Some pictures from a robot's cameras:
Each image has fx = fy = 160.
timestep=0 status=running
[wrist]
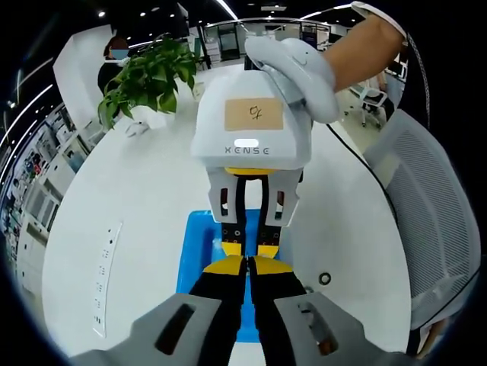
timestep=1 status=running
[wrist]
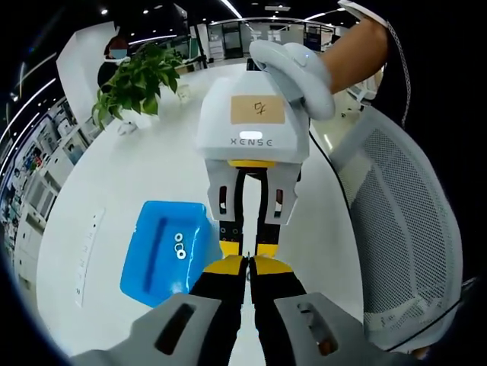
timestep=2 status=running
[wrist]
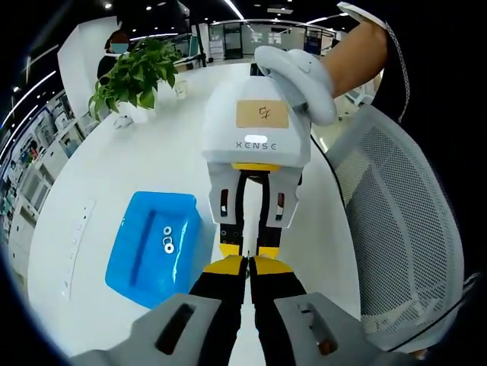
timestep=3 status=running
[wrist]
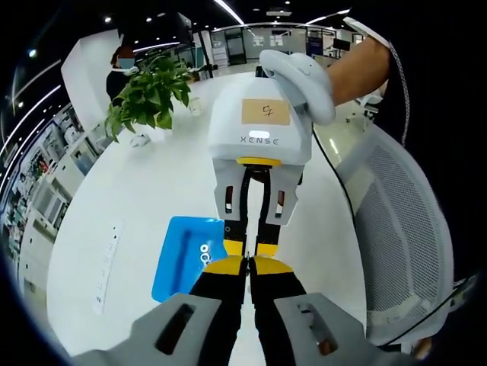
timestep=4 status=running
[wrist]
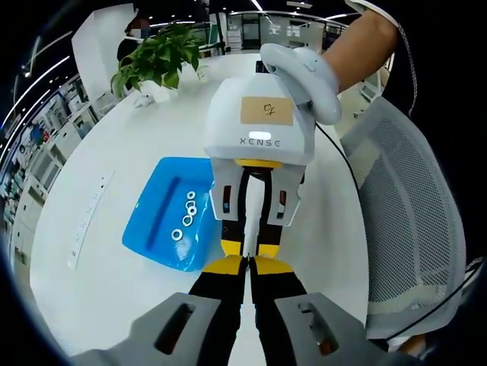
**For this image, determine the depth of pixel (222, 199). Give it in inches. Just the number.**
5.9

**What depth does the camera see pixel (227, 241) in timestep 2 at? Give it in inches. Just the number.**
6.0

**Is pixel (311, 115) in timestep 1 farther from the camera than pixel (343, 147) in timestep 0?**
No

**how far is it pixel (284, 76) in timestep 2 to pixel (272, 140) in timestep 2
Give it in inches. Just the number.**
1.6

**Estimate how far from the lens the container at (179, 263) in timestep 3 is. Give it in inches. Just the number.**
10.5

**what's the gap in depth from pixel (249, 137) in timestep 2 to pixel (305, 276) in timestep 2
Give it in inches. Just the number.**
4.5

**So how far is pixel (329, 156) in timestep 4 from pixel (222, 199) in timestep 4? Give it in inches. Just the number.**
10.6

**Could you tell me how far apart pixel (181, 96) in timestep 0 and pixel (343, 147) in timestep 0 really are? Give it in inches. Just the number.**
32.8

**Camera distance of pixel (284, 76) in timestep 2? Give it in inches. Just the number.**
2.8

